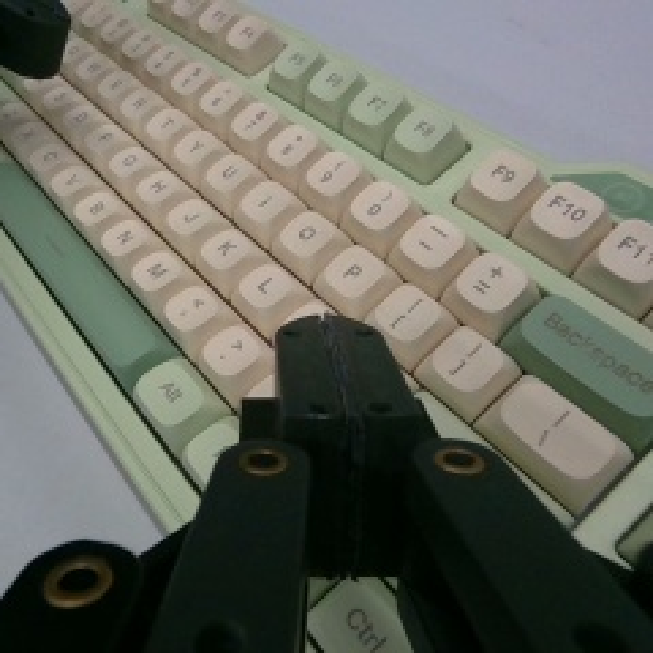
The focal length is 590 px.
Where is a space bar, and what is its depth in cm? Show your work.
Location: (121, 333)
Endpoints: (48, 287), (93, 252)
Size in pixels = √((93 − 48)² + (287 − 252)²) = 57 px
Real size ≈ 1.7 cm
Depth = focal length × real size / size in pixels = 590 × 1.7 / 57 = 17.6 cm
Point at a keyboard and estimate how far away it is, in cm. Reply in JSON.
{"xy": [210, 189], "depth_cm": 18.7}
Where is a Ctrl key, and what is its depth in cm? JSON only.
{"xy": [355, 618], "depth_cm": 11.4}
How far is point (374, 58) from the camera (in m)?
0.26
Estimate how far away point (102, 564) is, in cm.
5.7
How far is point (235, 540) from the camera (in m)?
0.06
